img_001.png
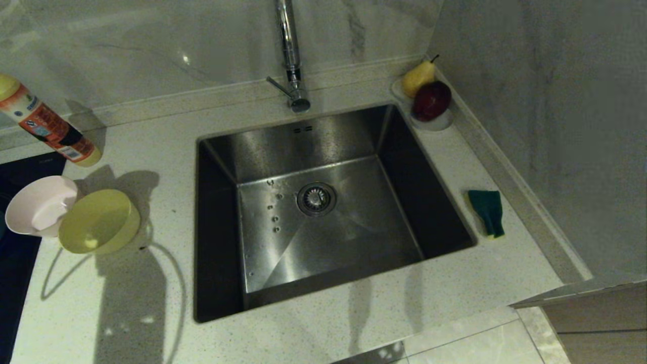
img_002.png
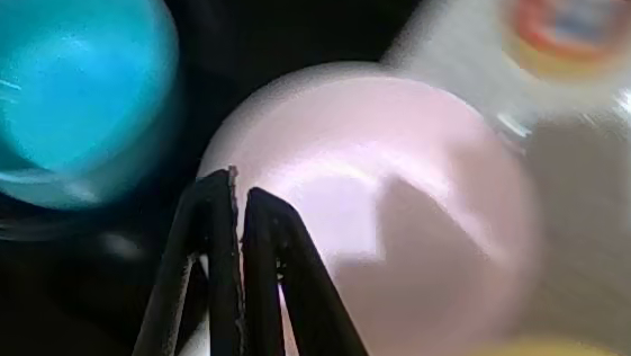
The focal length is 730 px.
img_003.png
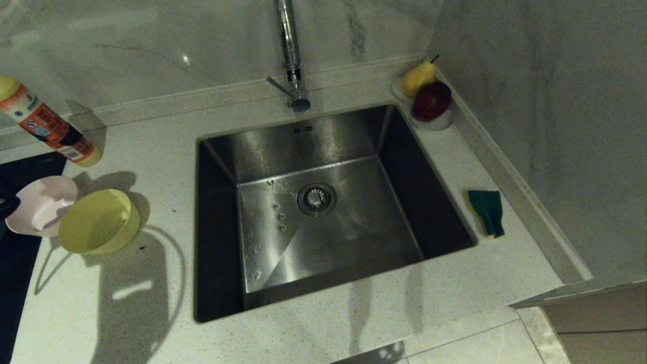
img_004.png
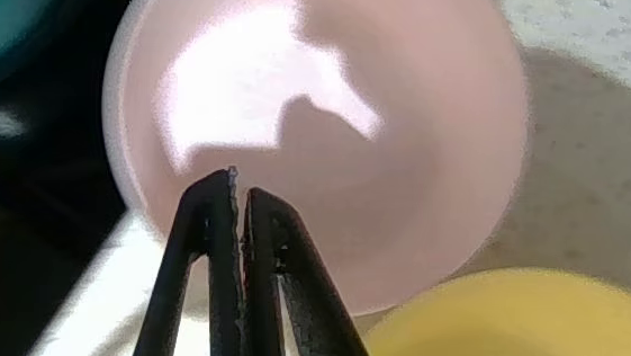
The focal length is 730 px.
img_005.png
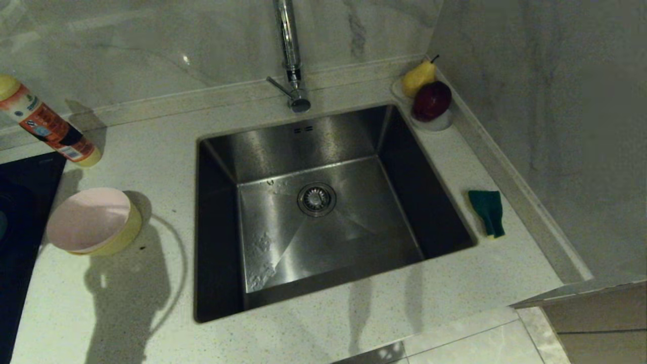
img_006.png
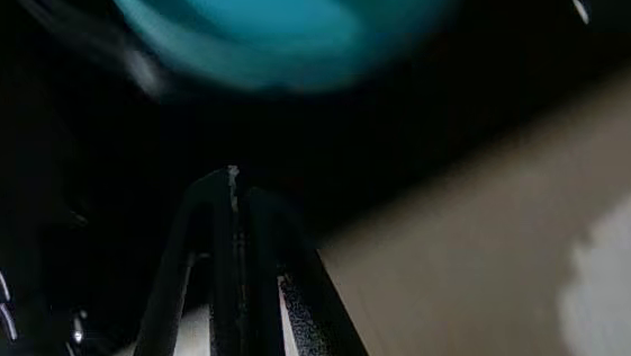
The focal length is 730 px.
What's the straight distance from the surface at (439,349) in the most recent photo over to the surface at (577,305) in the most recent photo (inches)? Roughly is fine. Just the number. 2
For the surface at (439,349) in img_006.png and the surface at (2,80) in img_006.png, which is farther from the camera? surface at (439,349) in img_006.png
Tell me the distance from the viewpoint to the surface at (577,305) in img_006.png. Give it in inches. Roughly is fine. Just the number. 12
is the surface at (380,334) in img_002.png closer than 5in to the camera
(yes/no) no
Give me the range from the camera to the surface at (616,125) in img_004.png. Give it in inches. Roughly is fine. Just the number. 11
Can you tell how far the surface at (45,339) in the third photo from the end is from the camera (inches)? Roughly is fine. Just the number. 9
